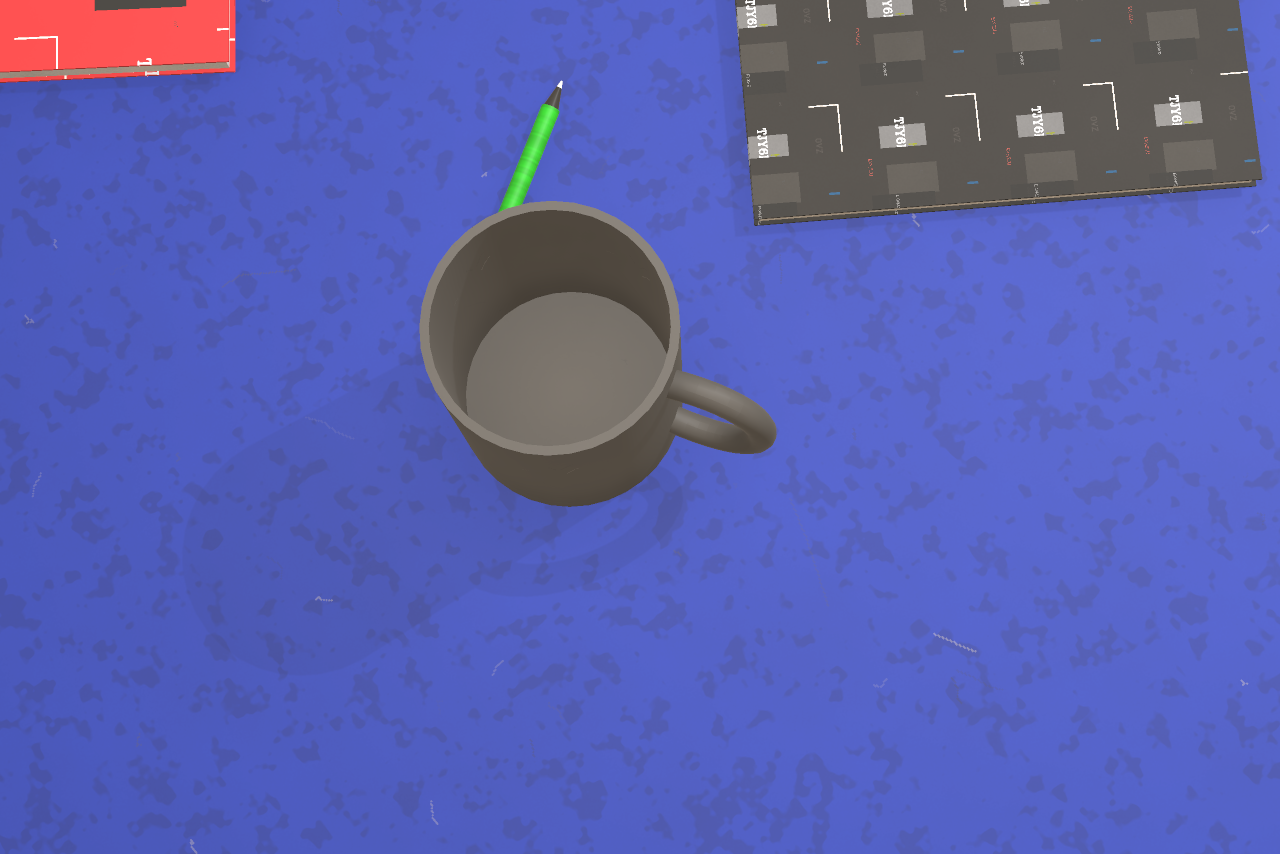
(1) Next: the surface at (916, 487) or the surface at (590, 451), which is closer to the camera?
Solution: Closer: the surface at (590, 451)
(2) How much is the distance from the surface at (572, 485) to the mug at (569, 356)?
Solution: About 2.8 in apart.
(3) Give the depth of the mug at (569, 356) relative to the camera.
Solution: Depth: 30.5 in.
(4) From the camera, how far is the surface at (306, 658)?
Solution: Estimated at 30.0 in.
